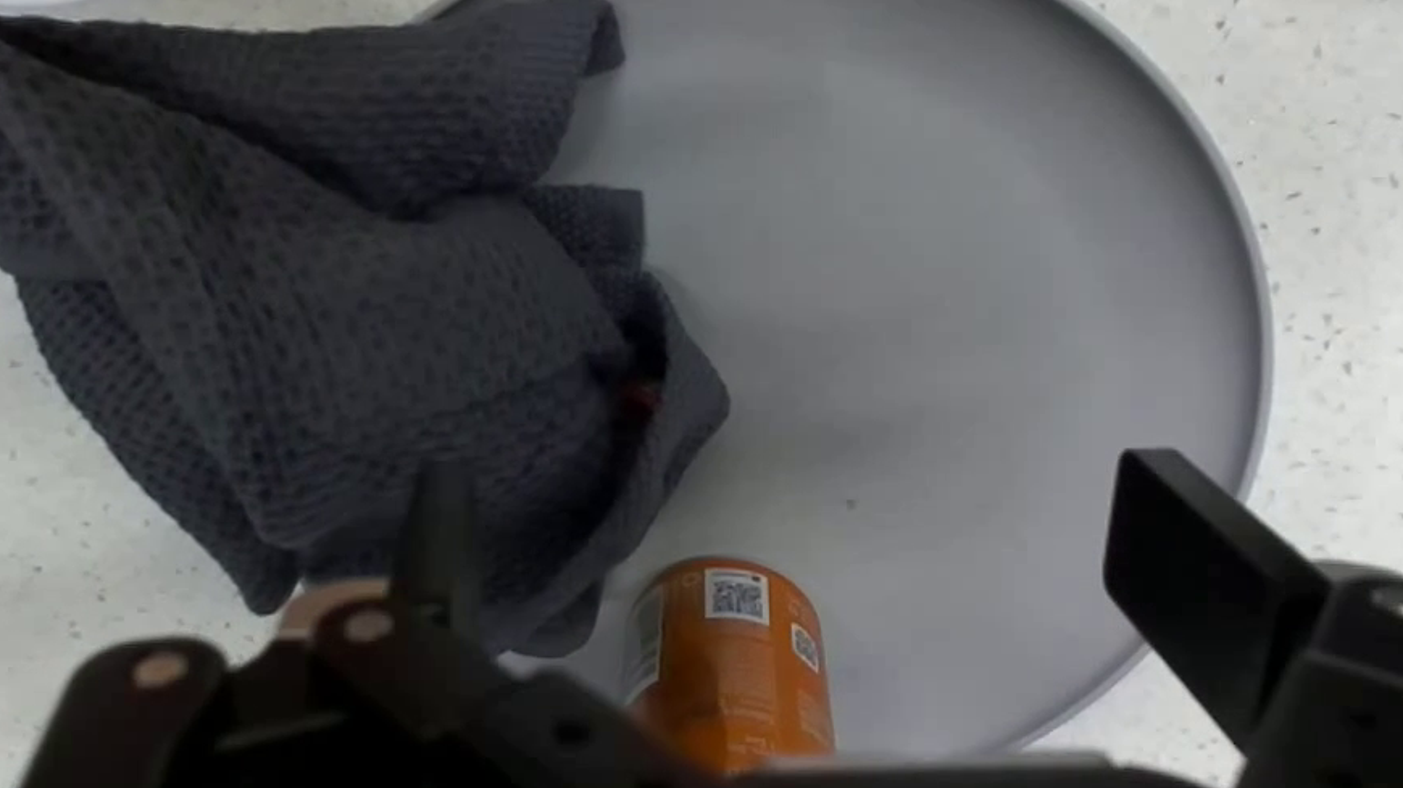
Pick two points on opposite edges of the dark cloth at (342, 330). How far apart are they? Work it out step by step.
Real size ≈ 14.4 cm
Edges: (36, 338), (677, 323)
Apparent size = √((677 - 36)² + (338 - 323)²) = 641 px
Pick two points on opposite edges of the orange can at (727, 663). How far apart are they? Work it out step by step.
Real size ≈ 5.2 cm
Edges: (635, 673), (824, 654)
Apparent size = √((824 - 635)² + (673 - 654)²) = 190 px
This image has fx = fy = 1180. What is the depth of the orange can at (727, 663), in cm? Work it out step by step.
Distance = focal length · real size / apparent size = 1180 · 5.2 / 190 = 32.3 cm
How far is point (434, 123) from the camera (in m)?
0.258
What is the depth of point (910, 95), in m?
0.281
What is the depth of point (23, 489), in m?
0.361
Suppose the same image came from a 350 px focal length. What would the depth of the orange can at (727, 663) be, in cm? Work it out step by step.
Distance = focal length · real size / apparent size = 350 · 5.2 / 190 = 9.6 cm
